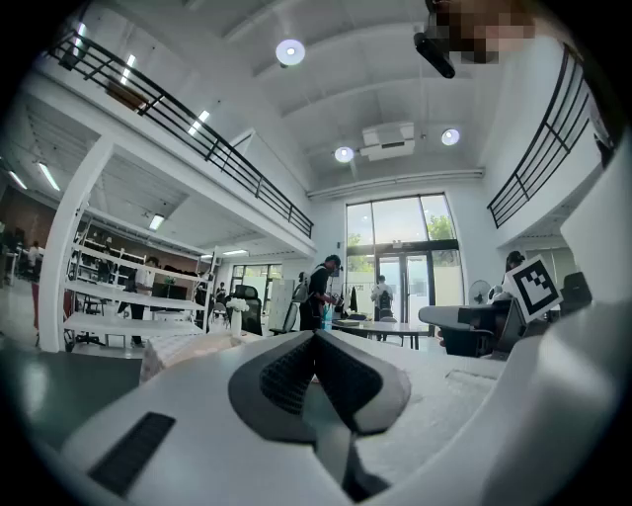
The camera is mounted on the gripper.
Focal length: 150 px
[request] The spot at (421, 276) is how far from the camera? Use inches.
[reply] 150.1 in
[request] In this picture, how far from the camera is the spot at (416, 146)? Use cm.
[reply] 372.5 cm
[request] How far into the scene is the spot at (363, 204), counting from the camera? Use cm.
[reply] 506.5 cm
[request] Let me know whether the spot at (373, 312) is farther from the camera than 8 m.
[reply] nope
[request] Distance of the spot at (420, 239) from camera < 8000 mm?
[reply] yep
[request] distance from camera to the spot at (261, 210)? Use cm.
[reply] 281.4 cm
